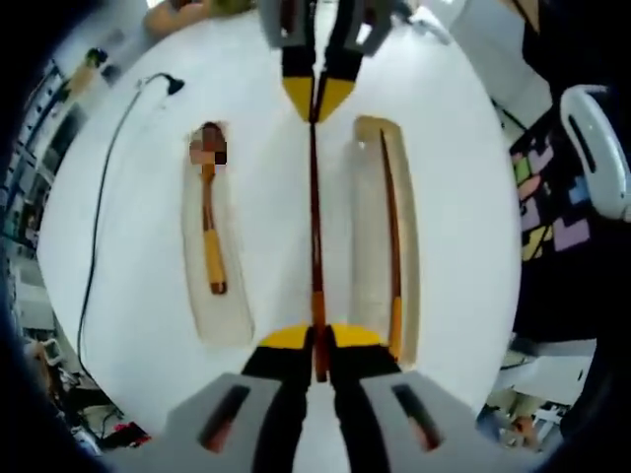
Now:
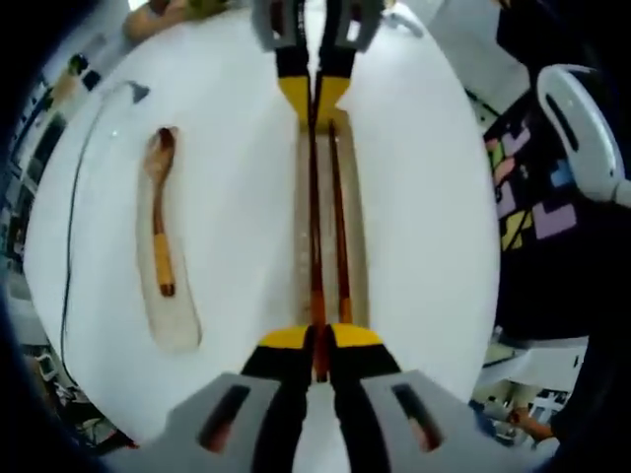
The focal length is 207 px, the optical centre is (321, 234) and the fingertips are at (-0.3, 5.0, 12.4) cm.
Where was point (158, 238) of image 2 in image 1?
[208, 235]
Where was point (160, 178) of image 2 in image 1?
[209, 173]
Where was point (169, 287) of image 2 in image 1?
[220, 285]
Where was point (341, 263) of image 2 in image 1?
[395, 265]
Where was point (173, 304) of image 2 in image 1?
[223, 303]
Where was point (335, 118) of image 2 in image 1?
[385, 127]
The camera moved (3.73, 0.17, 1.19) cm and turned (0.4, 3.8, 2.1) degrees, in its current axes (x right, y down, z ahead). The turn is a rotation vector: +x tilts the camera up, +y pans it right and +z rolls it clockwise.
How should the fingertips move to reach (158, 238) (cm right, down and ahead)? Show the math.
Match in image 1: (208, 235)
Lens distortion: too large to triangulate
Estimated depth: about 14.1 cm
Right of the camera: about -14.4 cm
Down from the camera: about 0.4 cm
From the fingertips = (right, down, depth) - fingertips = (-14.4, 0.4, 14.1) - (-0.3, 5.0, 12.4) = (-14.1, -4.6, 1.7) cm
Would closing now pinch that exact spot? no
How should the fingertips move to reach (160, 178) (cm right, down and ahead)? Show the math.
Match in image 1: (209, 173)
Lens distortion: too large to triangulate
Estimated depth: about 15.7 cm
Right of the camera: about -16.3 cm
Down from the camera: about -5.7 cm
From the fingertips = (right, down, depth) - fingertips = (-16.3, -5.7, 15.7) - (-0.3, 5.0, 12.4) = (-16.0, -10.7, 3.3) cm
Would closing now pinch that exact spot? no
